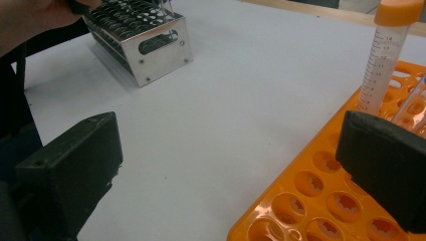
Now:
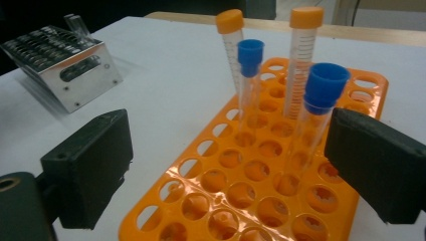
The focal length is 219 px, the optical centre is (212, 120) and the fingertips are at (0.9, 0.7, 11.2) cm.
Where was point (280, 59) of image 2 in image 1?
[405, 63]
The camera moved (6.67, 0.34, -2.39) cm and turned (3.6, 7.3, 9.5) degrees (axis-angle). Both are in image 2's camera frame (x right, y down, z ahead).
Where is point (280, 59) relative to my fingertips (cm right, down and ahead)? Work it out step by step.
Same point in image 1: (405, 63)
Lens distortion: small
Without the rotation = (405, 63) rotated by (-3.6, -7.3, -9.5) degrees = (348, 56)
Shift in x = 348 - 280 = 68 px
Pixels from centre = 348 - 212 = 136 px
Depth = (focal length · move right - pixels from centre · move ahead) / shift = (219 · 6.67 - 136 · (-2.39)) / 68 = (1460.73 - (-325.04)) / 68 = 1785.77 / 68 = 26.3 cm
Right of the camera = (x - centre x) · depth / focal length = (280 - 212) · 26.3 / 219 = 8.2 cm
Down from the camera = (y - centre y) · depth / focal length = (59 - 120) · 26.3 / 219 = -7.3 cm
Offset = (right, down, depth) - fingertips = (8.2, -7.3, 26.3) - (0.9, 0.7, 11.2) = (7.3, -8.0, 15.1) cm
Between the fingers? no
